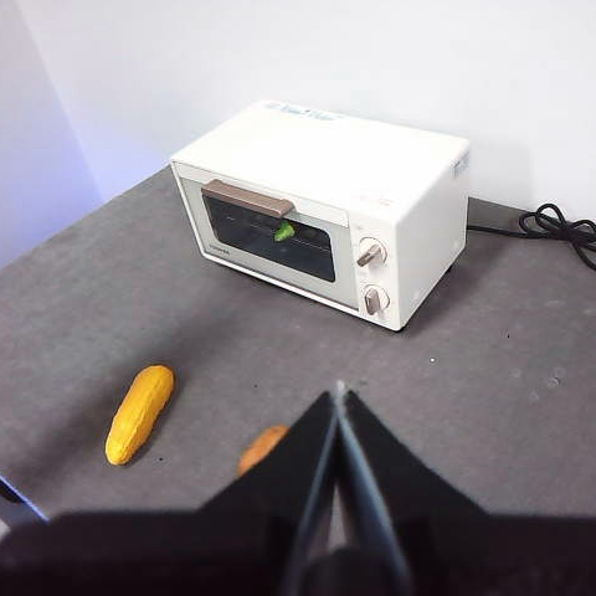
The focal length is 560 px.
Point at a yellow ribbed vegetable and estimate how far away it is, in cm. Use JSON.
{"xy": [147, 397], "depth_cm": 67.6}
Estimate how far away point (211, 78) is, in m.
1.134
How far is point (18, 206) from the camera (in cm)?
155.7
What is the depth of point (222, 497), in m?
0.083
